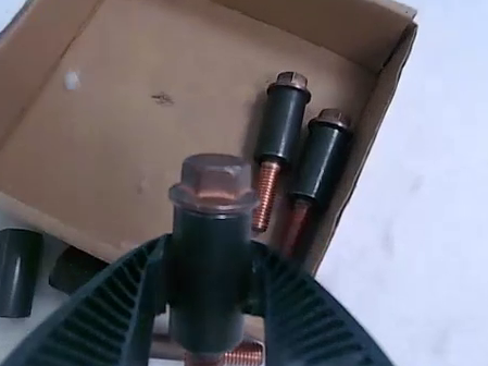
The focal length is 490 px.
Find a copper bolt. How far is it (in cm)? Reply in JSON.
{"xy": [271, 169], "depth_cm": 23.4}
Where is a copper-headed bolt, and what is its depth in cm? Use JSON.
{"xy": [287, 94], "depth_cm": 24.3}
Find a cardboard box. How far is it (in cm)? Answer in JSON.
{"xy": [137, 61], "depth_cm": 27.5}
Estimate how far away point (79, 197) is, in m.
0.24
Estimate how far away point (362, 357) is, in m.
0.09
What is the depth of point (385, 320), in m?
0.21
